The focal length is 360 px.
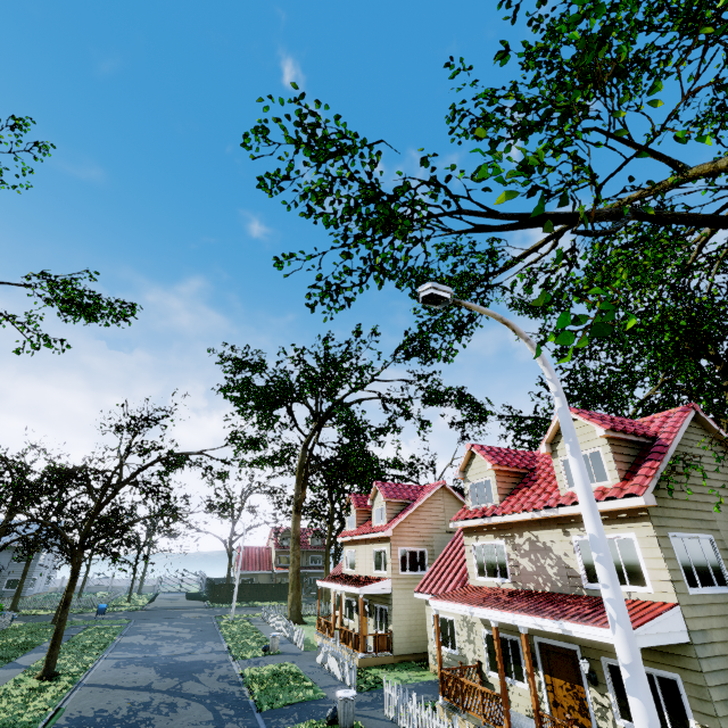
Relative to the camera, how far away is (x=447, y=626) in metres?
17.3

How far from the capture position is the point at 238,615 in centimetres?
3619

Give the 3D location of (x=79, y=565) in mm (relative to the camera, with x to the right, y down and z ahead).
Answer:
(-14861, 10530, 18984)

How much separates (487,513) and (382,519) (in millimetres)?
10505

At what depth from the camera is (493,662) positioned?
13414 mm

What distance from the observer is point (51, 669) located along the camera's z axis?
671 inches

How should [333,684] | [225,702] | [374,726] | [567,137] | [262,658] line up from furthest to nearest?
1. [262,658]
2. [333,684]
3. [225,702]
4. [374,726]
5. [567,137]

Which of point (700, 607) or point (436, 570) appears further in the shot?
point (436, 570)

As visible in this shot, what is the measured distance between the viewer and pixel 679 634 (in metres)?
8.38

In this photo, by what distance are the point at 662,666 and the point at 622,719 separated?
2015 mm

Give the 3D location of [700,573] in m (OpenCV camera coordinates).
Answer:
(8.82, 5.50, 9.55)

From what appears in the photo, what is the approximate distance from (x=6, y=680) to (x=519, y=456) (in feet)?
82.9

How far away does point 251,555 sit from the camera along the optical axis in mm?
56781

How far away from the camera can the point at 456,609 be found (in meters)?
12.8

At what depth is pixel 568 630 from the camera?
9094 millimetres

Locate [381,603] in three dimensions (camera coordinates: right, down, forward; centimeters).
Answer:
(104, 1407, 2139)

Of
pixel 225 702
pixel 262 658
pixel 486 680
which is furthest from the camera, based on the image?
pixel 262 658

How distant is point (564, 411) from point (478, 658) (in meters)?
13.6

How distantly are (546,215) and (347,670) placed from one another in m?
19.6

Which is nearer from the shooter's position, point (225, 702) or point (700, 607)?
point (700, 607)

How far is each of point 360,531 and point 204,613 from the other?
25.3m

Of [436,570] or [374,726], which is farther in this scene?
[436,570]

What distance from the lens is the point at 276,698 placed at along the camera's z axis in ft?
48.5
